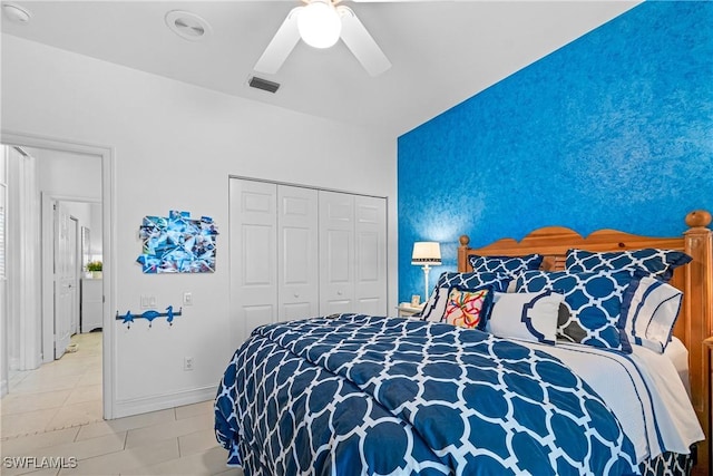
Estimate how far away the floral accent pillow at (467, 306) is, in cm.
229.1
